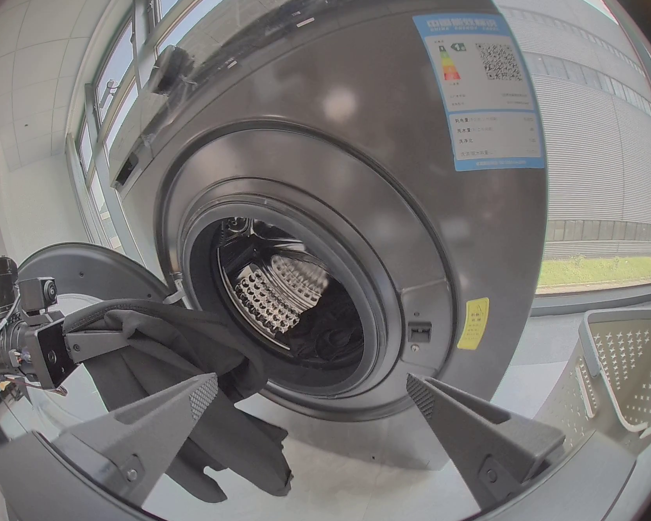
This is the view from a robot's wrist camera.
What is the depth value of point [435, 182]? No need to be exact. The camera sees point [435, 182] at a depth of 120 millimetres.
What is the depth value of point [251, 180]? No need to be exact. The camera sees point [251, 180] at a depth of 172 millimetres.
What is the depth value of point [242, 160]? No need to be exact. The camera sees point [242, 160] at a depth of 164 millimetres.
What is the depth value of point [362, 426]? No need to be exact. The camera sees point [362, 426] at a depth of 281 millimetres.
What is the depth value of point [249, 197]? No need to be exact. The camera sees point [249, 197] at a depth of 179 millimetres.
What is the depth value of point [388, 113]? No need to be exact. The camera sees point [388, 113] at a depth of 111 millimetres.
